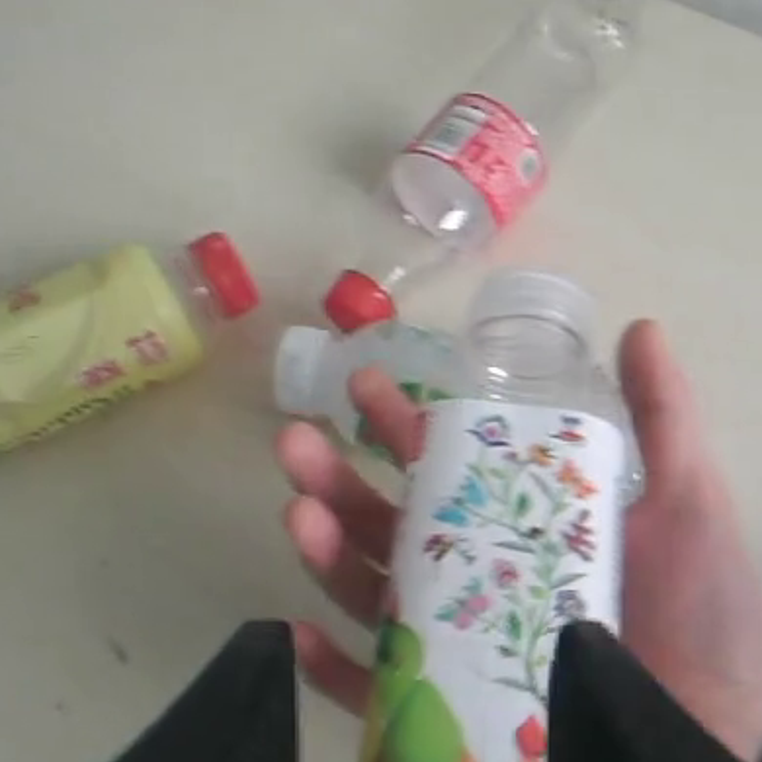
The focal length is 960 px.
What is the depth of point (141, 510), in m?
0.452
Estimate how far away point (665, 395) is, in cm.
27.8
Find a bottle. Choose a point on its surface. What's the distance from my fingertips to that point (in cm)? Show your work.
Where the fingertips would meet: at (431, 693), depth ≈ 12.0 cm
Bottle: at (34, 362), depth ≈ 42.5 cm
Ahead = object depth - fingertip depth = 42.5 - 12.0 = 30.5 cm
Right of the fingertips ≈ -17.0 cm
Down from the fingertips ≈ -6.0 cm
Distance = √(ahead² + right² + down²) = √(30.5² + (-17.0)² + (-6.0)²) = 35.4 cm
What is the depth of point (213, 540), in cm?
44.4
